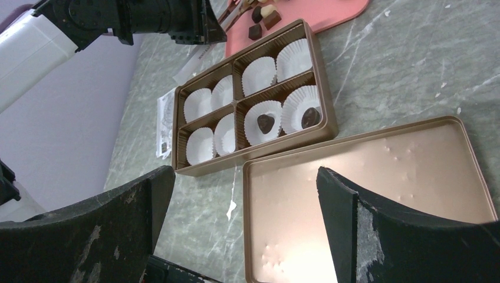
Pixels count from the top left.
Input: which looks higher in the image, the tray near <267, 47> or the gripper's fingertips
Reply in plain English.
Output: The tray near <267, 47> is higher in the image.
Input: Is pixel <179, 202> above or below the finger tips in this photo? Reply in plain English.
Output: In the photo, pixel <179, 202> is below the finger tips.
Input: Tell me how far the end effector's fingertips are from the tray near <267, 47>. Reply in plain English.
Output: From the end effector fingertips to the tray near <267, 47> it is 37.6 cm.
